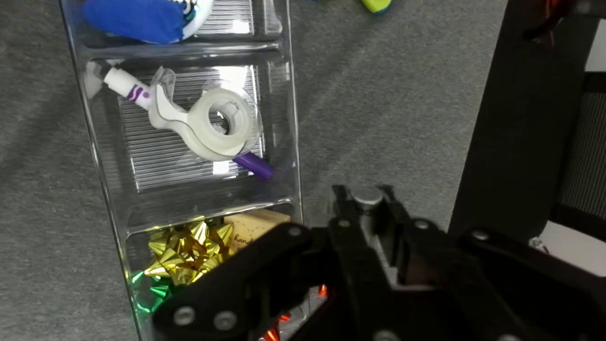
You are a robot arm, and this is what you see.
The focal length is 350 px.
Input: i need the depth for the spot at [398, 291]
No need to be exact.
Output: 9 cm.
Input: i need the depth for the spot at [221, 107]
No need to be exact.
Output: 26 cm.
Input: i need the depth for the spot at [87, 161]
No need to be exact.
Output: 26 cm.
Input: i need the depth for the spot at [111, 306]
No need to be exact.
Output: 29 cm.
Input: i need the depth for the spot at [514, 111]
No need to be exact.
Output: 93 cm.
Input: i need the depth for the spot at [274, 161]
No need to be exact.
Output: 31 cm.
